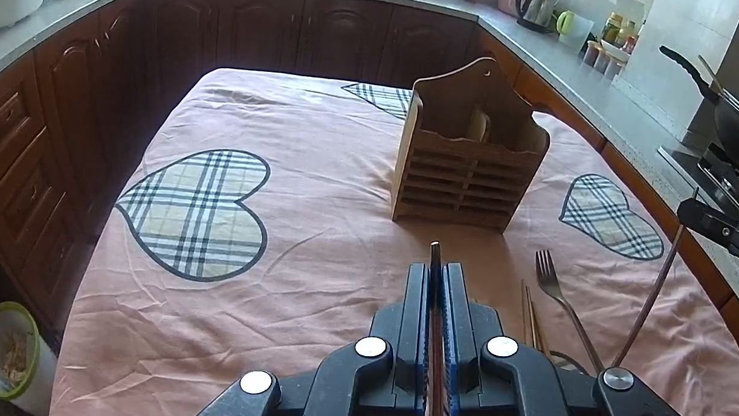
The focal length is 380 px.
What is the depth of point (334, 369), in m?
0.07
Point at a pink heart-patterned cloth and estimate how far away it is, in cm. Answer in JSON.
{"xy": [219, 311], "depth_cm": 27.9}
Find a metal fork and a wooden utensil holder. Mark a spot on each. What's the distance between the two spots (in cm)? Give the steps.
Metal fork: pixel (551, 280), depth ≈ 42.0 cm
Wooden utensil holder: pixel (469, 153), depth ≈ 39.6 cm
Gap in the image plane ≈ 17.9 cm
Depth gap = 42.0 - 39.6 = 2.4 cm
Straight-line distance = √(gap in the image plane² + depth gap²) = √(17.9² + 2.4²) = 18.1 cm
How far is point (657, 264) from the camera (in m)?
0.49
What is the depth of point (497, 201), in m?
0.44
